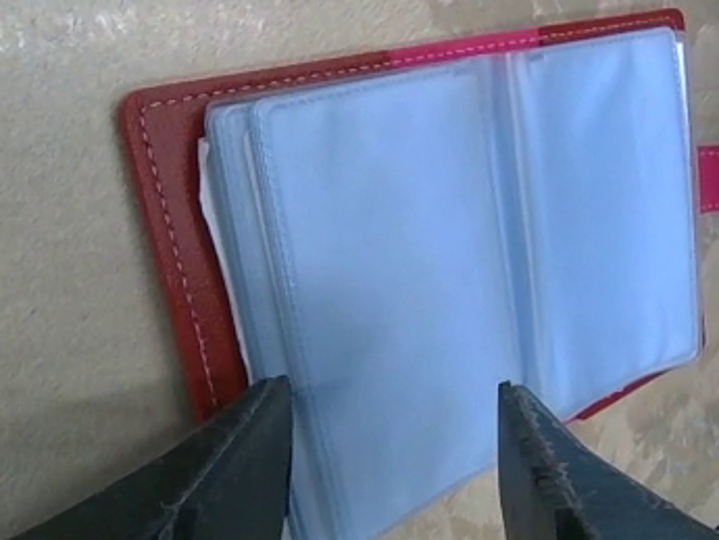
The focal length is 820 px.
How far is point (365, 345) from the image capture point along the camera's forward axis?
0.546 feet

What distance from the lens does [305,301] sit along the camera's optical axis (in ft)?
0.515

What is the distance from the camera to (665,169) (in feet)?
0.692

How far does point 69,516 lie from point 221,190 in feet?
0.234

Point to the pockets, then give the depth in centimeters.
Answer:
[392, 426], 17.3 centimeters

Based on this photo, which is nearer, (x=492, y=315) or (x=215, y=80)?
(x=215, y=80)

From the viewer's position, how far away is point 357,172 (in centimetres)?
16.0

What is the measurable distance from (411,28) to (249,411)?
9.4 centimetres

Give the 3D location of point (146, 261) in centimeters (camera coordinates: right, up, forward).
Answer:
(-3.8, 0.1, 15.1)

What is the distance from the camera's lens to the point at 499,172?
0.595 ft

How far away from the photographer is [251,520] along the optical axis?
0.111 meters

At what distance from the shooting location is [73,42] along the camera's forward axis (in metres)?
0.139

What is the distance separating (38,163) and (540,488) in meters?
0.097

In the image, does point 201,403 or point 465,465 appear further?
point 465,465

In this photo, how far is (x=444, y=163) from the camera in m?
0.172

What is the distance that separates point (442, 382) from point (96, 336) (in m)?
0.073

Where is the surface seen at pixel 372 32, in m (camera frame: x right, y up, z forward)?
(0.003, 0.050, 0.171)

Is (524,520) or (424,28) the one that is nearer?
(524,520)
